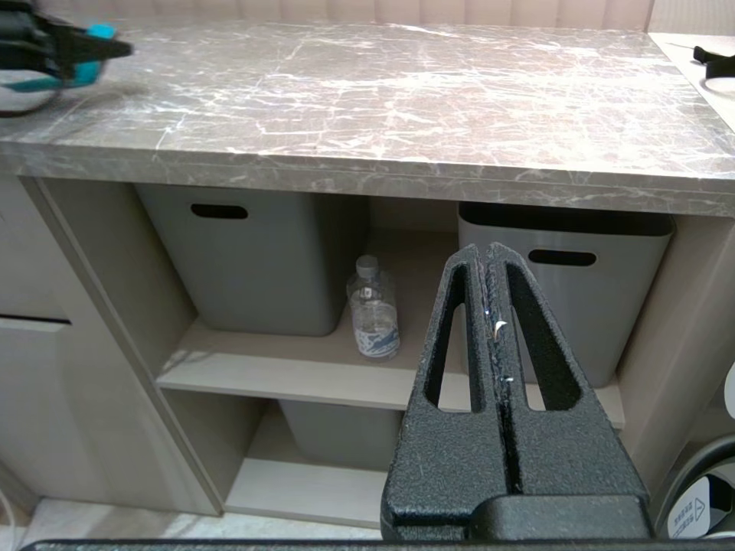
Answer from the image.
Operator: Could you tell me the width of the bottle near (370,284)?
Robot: The real-world width of the bottle near (370,284) is close to 6.6 cm.
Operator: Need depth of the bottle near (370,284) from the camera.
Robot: The z-distance from the camera to the bottle near (370,284) is 70.3 cm.
